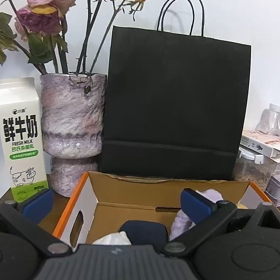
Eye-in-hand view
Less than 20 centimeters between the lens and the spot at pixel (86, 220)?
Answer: No.
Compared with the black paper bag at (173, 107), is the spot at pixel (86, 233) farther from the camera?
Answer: No.
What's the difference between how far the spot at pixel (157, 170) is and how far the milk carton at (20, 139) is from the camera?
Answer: Around 7.8 centimeters.
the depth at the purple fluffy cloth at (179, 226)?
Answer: Around 25.7 centimeters.
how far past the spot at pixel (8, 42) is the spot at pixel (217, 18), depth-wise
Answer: Around 14.5 centimeters.
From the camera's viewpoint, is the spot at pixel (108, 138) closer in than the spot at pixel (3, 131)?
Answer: No.
